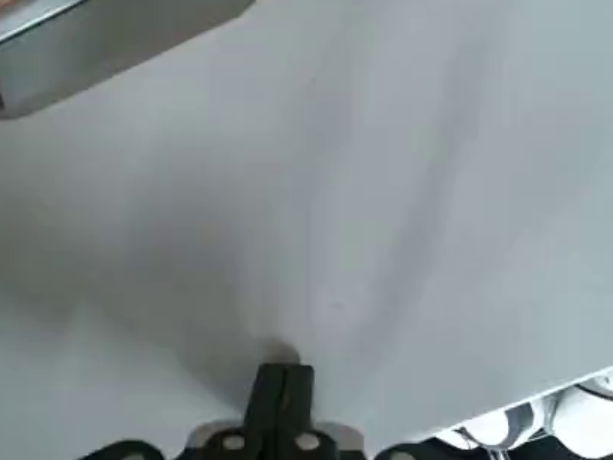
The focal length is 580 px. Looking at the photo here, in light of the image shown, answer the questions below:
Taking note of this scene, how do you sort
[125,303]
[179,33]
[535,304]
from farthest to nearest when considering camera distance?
1. [179,33]
2. [125,303]
3. [535,304]

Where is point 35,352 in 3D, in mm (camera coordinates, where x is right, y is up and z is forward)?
(-79, -36, 172)

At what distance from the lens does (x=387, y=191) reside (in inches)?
6.10

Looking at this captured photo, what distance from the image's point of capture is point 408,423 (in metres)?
0.149

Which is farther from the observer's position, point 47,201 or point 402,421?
point 47,201

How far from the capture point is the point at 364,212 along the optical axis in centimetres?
15.6

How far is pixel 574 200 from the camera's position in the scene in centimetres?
14.5

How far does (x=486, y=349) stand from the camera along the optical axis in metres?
0.147

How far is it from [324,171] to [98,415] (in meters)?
0.093

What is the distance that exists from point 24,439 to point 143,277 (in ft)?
0.191

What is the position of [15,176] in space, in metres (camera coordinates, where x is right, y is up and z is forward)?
(-0.088, 0.017, 0.178)

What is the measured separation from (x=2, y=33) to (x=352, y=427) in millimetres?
389

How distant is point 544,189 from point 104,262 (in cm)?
12.3

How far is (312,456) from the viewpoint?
105 mm

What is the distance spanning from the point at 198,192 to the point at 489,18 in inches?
3.66

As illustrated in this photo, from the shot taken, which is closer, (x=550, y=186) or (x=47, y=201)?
(x=550, y=186)

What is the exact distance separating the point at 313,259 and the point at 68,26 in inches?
12.92

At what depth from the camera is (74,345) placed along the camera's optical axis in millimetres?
169

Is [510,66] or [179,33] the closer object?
[510,66]

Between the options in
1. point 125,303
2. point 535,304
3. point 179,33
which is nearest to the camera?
point 535,304

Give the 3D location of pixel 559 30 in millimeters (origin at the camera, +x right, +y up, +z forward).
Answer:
(67, 52, 149)

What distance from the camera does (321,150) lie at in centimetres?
15.9

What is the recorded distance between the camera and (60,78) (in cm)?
39.7
